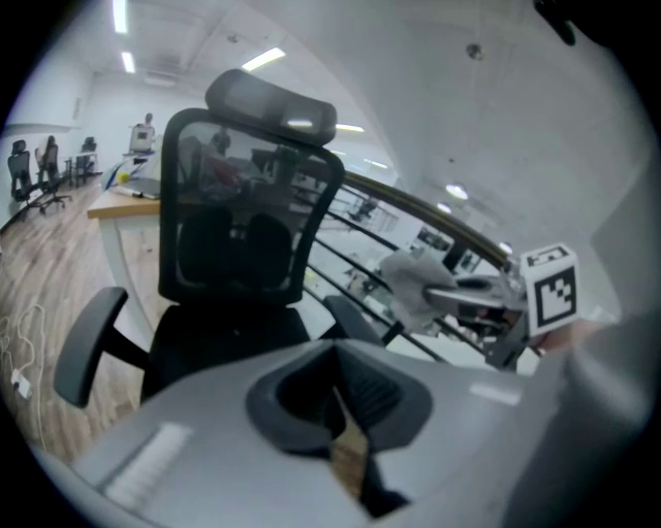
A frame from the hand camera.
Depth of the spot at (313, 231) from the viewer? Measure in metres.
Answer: approximately 0.492 m
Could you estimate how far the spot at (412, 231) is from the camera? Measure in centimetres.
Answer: approximately 497.1 cm
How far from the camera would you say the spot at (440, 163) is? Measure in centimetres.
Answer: approximately 316.8 cm
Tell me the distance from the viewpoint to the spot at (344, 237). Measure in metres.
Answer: approximately 3.444 m
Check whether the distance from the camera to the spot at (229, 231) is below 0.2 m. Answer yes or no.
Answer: no
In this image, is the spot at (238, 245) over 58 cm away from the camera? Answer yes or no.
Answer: no
